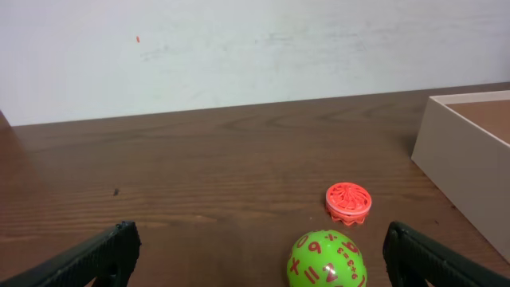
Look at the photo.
Rotating the picture 90 degrees counterclockwise, which would sit farther left, the orange disc or the green number ball?

the orange disc

Suppose one were moved onto the camera's line of sight to the other, both keeping their distances. Which of the orange disc or the green number ball would be blocked?

the orange disc

Does the orange disc fall inside the right half of the frame?

yes

If the green number ball were picked up and set down right beside the orange disc, would it have moved mostly toward the camera or away from the camera?

away from the camera

